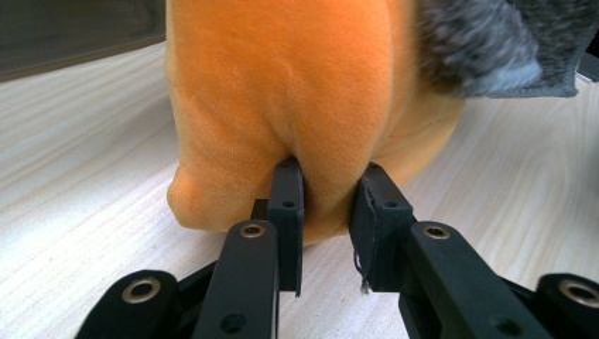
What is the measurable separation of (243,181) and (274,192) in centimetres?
2.4

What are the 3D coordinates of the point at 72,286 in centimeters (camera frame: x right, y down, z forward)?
(-9.2, 4.7, 12.4)

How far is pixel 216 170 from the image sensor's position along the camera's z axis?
0.332 feet

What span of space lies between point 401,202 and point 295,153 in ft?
0.115

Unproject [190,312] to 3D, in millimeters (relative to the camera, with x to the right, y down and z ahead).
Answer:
(-22, 29, 62)

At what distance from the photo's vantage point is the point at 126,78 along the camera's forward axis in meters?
0.186

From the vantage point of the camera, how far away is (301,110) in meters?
0.096

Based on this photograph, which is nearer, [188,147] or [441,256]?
[441,256]

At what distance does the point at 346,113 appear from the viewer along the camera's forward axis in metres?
0.082

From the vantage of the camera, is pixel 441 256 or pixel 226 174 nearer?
pixel 441 256

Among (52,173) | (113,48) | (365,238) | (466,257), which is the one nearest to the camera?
(466,257)

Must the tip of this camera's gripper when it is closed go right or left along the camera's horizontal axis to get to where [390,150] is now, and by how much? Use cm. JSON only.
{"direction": "right", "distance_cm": 2.3}

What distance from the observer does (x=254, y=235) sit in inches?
2.73

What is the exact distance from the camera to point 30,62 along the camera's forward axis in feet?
0.577

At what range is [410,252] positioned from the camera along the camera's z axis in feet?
0.224

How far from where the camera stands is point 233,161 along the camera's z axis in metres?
0.099

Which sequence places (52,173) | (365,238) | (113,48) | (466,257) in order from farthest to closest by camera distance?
(113,48) → (52,173) → (365,238) → (466,257)

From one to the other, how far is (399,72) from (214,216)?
0.079 m

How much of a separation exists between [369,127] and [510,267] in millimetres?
144

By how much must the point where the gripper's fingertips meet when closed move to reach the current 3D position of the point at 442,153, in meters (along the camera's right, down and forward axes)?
(0.087, -0.019, 0.092)

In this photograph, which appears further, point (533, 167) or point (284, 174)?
point (533, 167)

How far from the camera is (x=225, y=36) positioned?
0.082m

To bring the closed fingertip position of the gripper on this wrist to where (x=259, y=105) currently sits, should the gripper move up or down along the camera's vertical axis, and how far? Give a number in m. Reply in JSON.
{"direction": "up", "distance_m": 0.029}

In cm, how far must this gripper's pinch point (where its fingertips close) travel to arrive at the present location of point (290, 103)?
3.4

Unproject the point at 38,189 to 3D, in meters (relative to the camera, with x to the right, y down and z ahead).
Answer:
(-0.121, 0.009, 0.141)

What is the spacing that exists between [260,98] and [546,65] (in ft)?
0.412

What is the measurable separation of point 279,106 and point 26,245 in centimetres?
12.3
